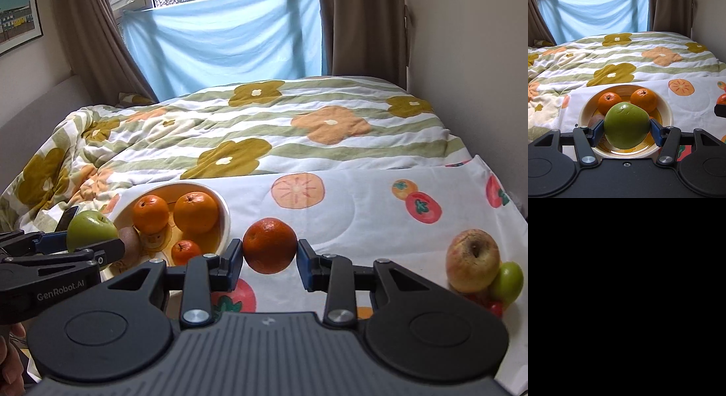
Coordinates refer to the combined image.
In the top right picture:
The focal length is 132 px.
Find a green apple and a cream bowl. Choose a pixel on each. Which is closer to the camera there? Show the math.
Green apple: pixel (627, 125), depth ≈ 12.5 cm
Cream bowl: pixel (668, 109), depth ≈ 27.5 cm
Comparison: 12.5 < 27.5
Closer to the camera: green apple
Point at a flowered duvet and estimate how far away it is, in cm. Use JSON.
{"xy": [612, 54], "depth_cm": 93.0}
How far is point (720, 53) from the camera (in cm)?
97.4
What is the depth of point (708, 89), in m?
0.366
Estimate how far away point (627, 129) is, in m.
0.124
